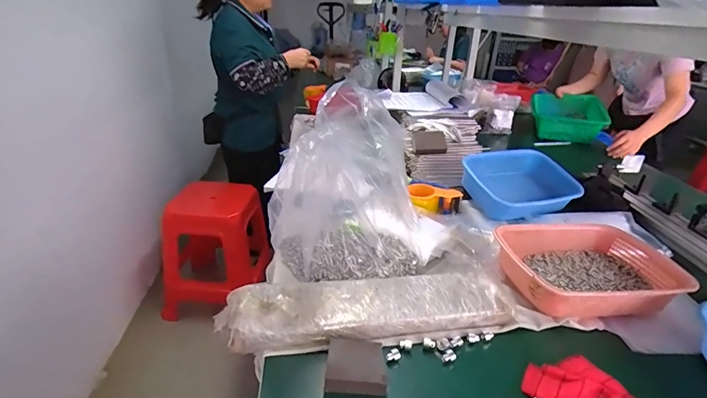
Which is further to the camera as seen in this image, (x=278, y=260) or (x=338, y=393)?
(x=278, y=260)

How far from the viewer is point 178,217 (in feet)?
4.344

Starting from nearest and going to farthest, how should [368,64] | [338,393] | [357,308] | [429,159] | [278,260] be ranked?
1. [338,393]
2. [357,308]
3. [278,260]
4. [429,159]
5. [368,64]

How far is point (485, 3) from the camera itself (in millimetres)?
857

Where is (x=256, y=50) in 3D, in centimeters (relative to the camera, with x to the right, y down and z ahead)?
(-33.1, -50.5, 133.3)

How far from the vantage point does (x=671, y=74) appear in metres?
1.365

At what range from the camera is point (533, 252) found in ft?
2.594

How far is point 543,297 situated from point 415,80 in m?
1.963

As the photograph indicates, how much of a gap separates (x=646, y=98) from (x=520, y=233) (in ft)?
3.988

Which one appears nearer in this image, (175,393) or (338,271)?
(338,271)

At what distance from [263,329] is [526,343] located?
409mm

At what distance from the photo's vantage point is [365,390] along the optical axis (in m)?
0.506

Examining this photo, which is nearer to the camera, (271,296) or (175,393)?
(271,296)

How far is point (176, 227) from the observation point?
4.409 ft

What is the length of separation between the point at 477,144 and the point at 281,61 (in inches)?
29.30

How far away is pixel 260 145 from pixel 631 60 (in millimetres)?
1485

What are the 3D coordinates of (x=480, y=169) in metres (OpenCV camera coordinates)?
(0.331, -0.078, 1.016)

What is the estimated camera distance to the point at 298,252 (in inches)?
29.57

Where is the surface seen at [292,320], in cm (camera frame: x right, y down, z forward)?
(-8.8, 17.7, 57.0)

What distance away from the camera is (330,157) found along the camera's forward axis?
2.328 ft

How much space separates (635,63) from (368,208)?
136.1cm

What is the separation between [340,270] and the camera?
2.271 ft

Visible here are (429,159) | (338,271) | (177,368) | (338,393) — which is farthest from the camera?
(177,368)
